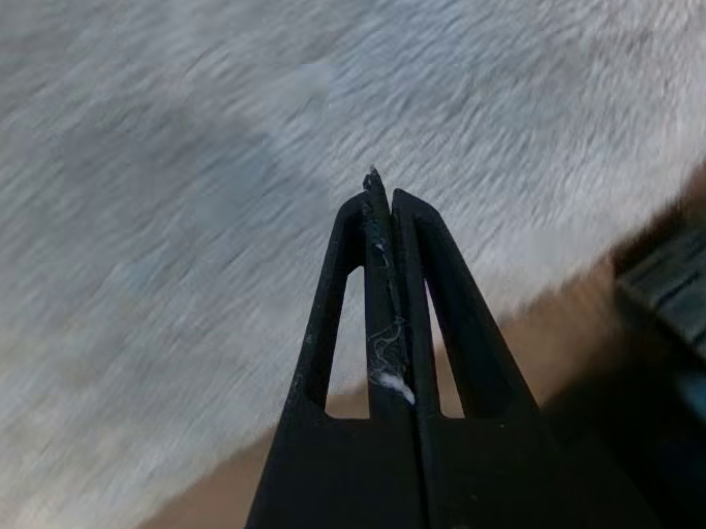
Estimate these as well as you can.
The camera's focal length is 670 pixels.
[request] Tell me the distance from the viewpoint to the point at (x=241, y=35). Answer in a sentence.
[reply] The point at (x=241, y=35) has a depth from the camera of 20.0 cm.
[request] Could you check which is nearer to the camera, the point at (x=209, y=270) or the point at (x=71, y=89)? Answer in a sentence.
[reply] Between the point at (x=209, y=270) and the point at (x=71, y=89), the one more in the foreground is the point at (x=71, y=89).
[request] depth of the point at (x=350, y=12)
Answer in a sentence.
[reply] The distance between the lens and the point at (x=350, y=12) is 20.7 cm.
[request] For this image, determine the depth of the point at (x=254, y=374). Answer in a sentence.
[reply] The point at (x=254, y=374) is at a depth of 30.3 cm.
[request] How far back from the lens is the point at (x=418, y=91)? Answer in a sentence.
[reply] The point at (x=418, y=91) appears at a camera distance of 22.3 cm.
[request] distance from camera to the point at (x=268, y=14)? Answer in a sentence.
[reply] By my estimate, the point at (x=268, y=14) is 19.9 cm from the camera.
